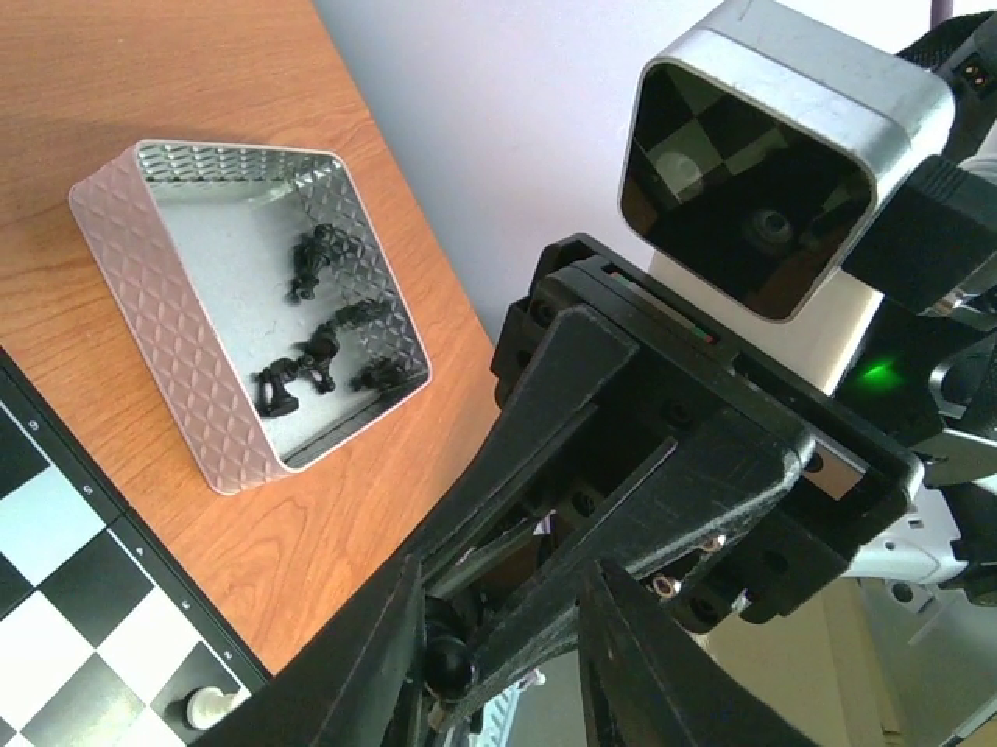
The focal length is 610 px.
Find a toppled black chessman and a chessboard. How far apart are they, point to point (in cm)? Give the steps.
Toppled black chessman: pixel (382, 374), depth ≈ 44.3 cm
Chessboard: pixel (112, 637), depth ≈ 23.3 cm
Gap across the image ≈ 12.2 cm
Depth gap = 44.3 - 23.3 = 21.0 cm
Straight-line distance = √(gap across the image² + depth gap²) = √(12.2² + 21.0²) = 24.3 cm
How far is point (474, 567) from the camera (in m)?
0.127
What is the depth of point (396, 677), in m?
0.082
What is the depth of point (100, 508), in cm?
24.3
